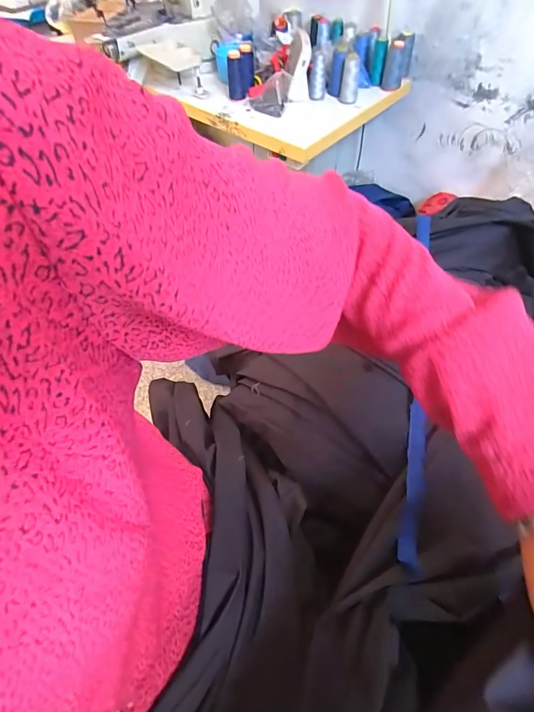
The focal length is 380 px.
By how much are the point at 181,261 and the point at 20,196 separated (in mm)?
64

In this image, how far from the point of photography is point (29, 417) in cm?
14.6

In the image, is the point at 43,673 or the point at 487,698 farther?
the point at 487,698

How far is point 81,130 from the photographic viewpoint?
11.0cm

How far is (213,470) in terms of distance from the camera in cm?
49.6

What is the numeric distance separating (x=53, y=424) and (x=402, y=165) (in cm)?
145.9

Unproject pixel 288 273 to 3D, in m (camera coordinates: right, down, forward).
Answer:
(0.013, -0.050, 0.228)

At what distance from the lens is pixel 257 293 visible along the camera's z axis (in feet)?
0.700

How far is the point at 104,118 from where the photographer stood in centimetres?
12.2

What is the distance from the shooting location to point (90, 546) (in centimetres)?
17.0

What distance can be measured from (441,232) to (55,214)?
65.0 centimetres

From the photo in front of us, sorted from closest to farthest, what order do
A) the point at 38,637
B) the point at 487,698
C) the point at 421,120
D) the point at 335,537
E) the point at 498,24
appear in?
the point at 38,637 → the point at 487,698 → the point at 335,537 → the point at 498,24 → the point at 421,120

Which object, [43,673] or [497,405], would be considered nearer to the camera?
[43,673]

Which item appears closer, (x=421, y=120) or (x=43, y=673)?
(x=43, y=673)

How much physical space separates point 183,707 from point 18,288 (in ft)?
1.315

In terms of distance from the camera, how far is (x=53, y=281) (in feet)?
0.428

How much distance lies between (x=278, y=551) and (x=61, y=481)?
1.152 ft

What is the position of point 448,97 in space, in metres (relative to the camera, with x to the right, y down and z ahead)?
(0.540, -0.766, 1.068)

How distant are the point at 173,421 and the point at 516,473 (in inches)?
18.12

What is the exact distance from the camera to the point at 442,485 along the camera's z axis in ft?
1.525

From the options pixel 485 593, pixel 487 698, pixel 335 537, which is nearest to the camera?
pixel 487 698

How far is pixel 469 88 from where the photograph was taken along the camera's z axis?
3.318 ft

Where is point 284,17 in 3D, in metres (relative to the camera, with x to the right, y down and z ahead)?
(0.056, -1.085, 1.159)
